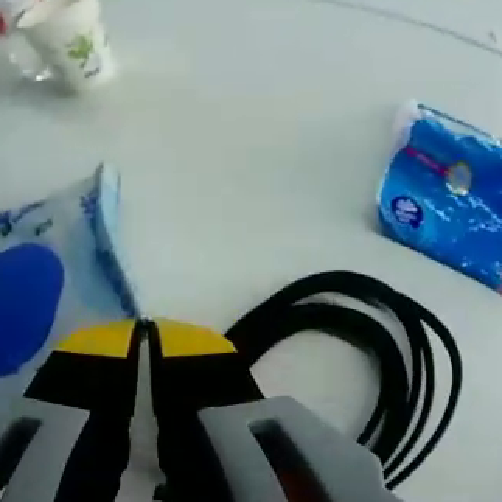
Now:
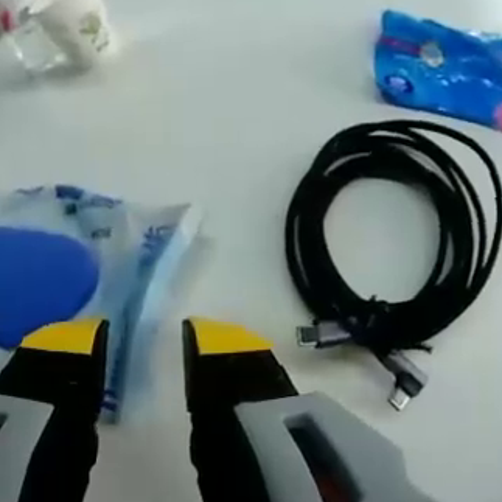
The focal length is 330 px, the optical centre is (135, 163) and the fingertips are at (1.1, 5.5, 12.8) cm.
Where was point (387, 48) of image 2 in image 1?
[408, 161]
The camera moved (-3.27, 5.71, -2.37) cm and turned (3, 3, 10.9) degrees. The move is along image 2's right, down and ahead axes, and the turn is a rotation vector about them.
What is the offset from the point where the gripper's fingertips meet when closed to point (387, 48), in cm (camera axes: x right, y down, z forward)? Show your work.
Same point in image 1: (408, 161)
Lens distortion: too large to triangulate
Depth by eye ≈ 16.6 cm
Right of the camera ≈ 17.1 cm
Down from the camera ≈ -7.8 cm
Offset = (right, down, depth) - fingertips = (17.1, -7.8, 16.6) - (1.1, 5.5, 12.8) = (16.0, -13.3, 3.8) cm
Is that point where the fingertips would close? no
